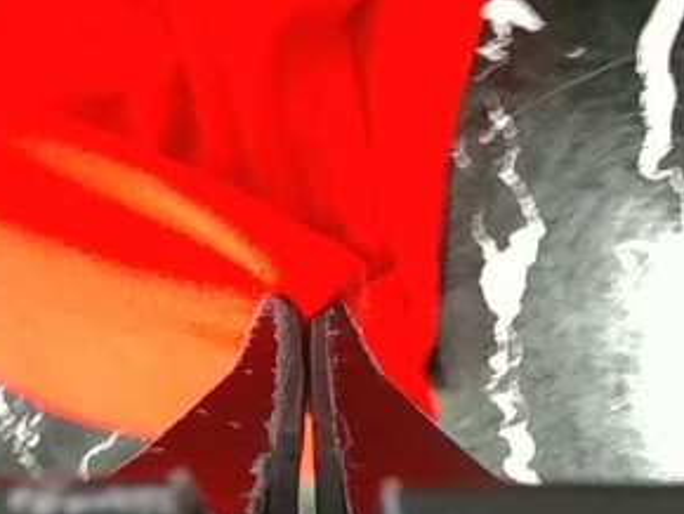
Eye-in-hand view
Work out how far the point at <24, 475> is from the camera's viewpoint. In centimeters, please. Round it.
36 centimeters
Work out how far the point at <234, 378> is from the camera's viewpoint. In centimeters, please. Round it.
11 centimeters
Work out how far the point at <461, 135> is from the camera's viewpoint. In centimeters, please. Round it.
24 centimeters
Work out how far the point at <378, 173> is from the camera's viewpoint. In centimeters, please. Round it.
24 centimeters
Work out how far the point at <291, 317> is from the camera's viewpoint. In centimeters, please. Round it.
13 centimeters
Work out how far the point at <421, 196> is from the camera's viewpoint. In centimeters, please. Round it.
25 centimeters
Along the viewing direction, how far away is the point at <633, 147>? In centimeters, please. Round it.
23 centimeters
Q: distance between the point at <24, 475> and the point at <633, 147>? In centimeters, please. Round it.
26 centimeters
